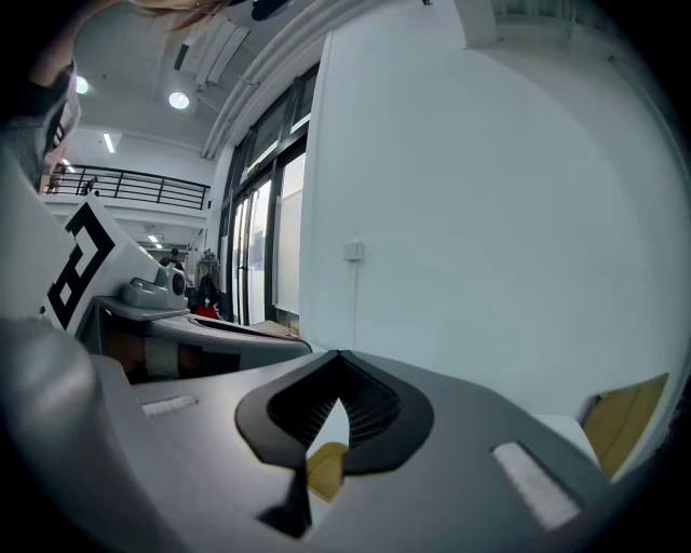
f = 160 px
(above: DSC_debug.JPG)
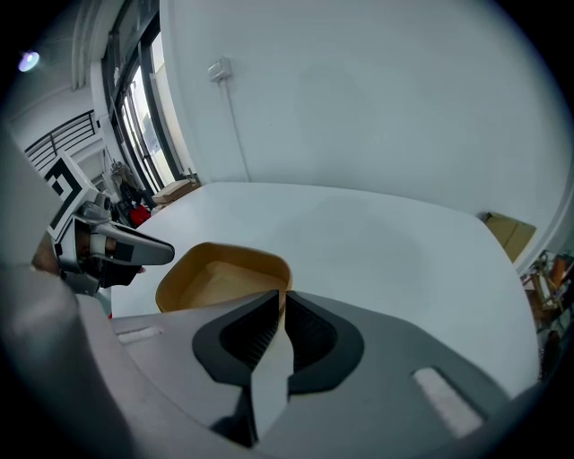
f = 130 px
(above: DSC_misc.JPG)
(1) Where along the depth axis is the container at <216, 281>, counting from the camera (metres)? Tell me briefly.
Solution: That's 0.169 m.
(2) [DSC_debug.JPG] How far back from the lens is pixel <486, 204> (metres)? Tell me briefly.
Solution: Close to 0.413 m.
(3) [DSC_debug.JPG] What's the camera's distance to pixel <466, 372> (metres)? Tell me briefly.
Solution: It's 0.430 m away.
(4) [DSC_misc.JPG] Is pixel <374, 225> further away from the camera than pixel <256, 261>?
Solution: Yes.
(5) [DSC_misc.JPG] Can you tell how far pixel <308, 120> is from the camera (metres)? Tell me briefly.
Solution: It's 0.368 m away.
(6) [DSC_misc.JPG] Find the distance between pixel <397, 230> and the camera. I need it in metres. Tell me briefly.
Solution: Close to 0.212 m.
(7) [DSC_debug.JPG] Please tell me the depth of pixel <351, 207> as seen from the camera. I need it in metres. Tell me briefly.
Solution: Its depth is about 0.733 m.
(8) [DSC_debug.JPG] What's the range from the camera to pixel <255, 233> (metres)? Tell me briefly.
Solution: About 2.073 m.
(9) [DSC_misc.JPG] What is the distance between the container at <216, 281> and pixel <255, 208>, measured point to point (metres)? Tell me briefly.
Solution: 0.230 m
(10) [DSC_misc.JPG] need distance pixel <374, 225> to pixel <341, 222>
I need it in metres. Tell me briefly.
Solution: I'd say 0.065 m.
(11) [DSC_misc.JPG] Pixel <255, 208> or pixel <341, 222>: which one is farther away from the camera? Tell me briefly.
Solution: It would be pixel <255, 208>.
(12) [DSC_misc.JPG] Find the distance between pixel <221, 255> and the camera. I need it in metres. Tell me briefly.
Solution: 0.187 m or so.
